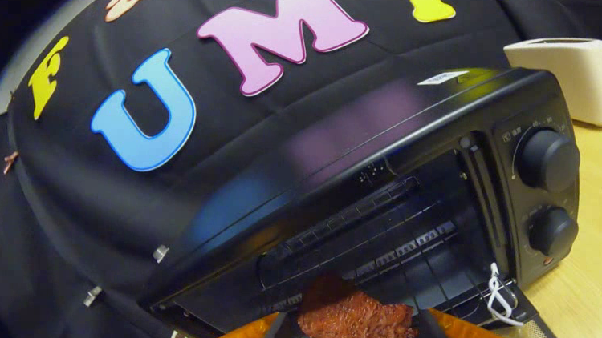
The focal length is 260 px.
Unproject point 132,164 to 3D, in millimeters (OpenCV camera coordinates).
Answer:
(-506, -40, 667)

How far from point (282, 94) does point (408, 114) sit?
563 millimetres

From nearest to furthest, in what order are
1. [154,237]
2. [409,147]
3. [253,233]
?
[409,147] → [253,233] → [154,237]

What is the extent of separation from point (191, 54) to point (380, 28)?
1.646 ft

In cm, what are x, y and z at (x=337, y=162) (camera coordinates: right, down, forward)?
(1.7, -0.3, 12.1)

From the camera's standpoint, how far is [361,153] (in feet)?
0.367

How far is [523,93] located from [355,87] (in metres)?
0.585

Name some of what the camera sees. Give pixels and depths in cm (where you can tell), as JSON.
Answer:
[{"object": "white string", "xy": [498, 295]}, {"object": "toaster oven", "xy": [391, 175], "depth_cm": 10.3}, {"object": "white toaster", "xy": [571, 78]}, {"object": "wire rack", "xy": [382, 248]}]

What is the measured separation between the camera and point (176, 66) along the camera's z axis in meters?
0.616

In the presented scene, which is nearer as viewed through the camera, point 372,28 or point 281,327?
point 281,327

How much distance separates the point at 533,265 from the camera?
11.9 cm

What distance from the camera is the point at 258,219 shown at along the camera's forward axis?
4.74 inches

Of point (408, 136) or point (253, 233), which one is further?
point (253, 233)

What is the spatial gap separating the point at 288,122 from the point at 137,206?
1.706 ft

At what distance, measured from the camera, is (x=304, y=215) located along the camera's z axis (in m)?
0.112

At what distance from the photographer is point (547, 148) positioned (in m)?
0.081

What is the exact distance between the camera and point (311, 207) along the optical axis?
0.364 ft

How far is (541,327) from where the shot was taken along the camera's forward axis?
93 mm
